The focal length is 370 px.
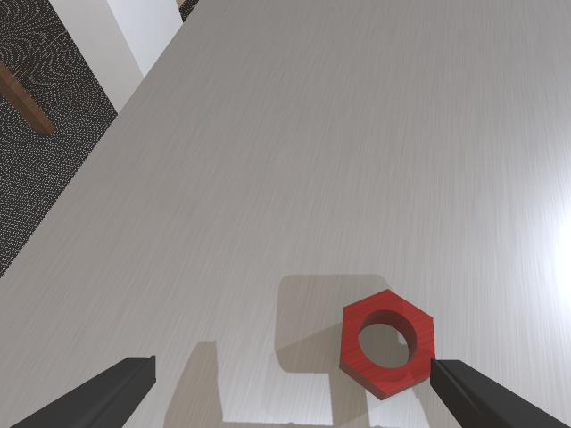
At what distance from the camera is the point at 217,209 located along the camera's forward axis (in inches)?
9.09

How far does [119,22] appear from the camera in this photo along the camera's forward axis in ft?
3.722

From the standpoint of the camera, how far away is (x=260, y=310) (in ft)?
0.629

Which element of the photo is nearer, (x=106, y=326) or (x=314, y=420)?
(x=314, y=420)

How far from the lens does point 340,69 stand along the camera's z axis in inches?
11.63

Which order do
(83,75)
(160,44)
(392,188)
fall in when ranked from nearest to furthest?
1. (392,188)
2. (160,44)
3. (83,75)

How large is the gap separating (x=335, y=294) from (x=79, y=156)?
5.181ft

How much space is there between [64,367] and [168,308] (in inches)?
2.21

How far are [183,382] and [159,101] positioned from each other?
214 millimetres

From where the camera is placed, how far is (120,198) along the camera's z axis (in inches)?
9.58

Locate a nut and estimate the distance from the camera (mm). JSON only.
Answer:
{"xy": [403, 323], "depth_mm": 168}

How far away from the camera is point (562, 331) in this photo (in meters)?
0.172

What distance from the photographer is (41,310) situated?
20.4 centimetres

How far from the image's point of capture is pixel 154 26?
51.06 inches

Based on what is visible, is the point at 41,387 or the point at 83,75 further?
the point at 83,75

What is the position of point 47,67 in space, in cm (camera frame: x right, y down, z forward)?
(-120.4, -74.3, 188.0)

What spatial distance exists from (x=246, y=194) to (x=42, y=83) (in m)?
2.048

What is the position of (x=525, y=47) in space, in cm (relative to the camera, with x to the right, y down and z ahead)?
(18.5, -12.9, 28.7)
